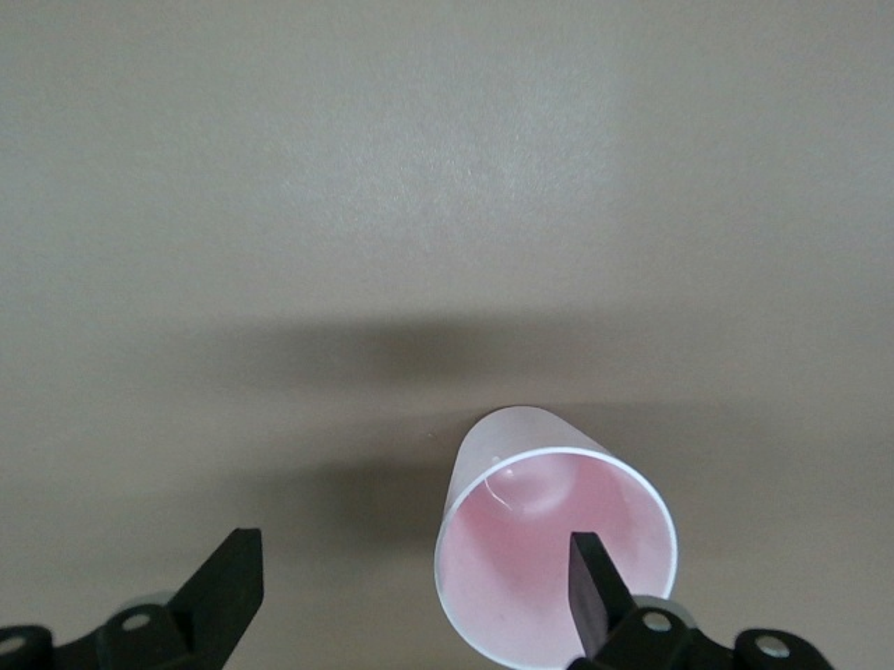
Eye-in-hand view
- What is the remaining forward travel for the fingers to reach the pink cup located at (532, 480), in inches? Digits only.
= 3.2
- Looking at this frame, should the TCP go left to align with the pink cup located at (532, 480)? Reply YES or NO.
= NO
